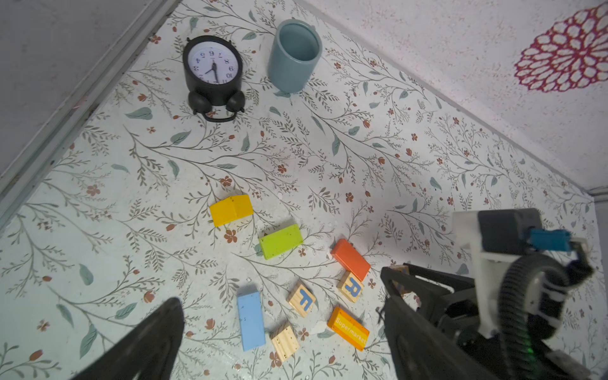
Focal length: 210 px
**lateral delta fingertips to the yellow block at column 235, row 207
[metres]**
About 0.066 m left.

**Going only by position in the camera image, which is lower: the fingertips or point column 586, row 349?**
Point column 586, row 349 is lower in the camera image.

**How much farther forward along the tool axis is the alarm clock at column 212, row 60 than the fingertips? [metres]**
Around 0.314 m forward.

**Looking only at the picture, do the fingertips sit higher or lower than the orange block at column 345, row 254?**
The fingertips are lower in the picture.

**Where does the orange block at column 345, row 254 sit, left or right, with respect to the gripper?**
The orange block at column 345, row 254? right.

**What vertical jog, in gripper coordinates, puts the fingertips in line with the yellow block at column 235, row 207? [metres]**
The up/down move of the end effector in its own frame that lines it up with the yellow block at column 235, row 207 is 0.064 m down.

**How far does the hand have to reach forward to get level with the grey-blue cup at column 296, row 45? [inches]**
The grey-blue cup at column 296, row 45: 14.1 in.

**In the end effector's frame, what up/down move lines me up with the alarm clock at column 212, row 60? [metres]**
The up/down offset of the alarm clock at column 212, row 60 from the tool axis, in the gripper's frame, is 0.105 m up.

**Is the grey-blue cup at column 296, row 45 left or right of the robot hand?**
I'm going with right.

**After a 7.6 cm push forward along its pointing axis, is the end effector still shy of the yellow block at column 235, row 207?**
Yes

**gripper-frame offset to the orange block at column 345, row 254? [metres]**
You'd move 0.094 m right, 0.147 m down and 0.190 m forward.

